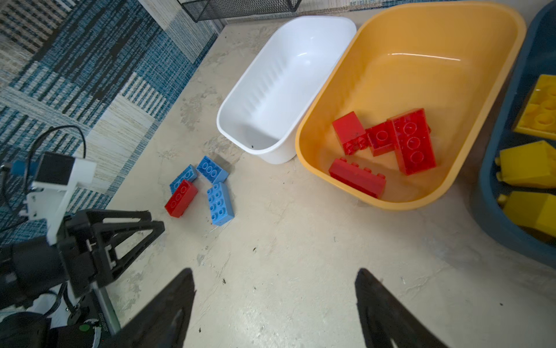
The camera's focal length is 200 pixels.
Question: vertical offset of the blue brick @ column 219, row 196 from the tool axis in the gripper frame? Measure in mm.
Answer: It's 98 millimeters down in the gripper's frame.

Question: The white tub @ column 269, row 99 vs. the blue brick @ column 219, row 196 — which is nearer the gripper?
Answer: My pick is the blue brick.

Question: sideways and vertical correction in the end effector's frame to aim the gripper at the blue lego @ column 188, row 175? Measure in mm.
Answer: The gripper should go 178 millimeters left and 106 millimeters down.

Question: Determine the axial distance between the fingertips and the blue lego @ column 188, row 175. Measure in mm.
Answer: Looks like 305 millimeters.

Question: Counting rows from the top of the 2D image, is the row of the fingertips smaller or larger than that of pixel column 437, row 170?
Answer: The row number is larger for the fingertips.

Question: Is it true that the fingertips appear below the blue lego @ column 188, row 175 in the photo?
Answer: Yes.

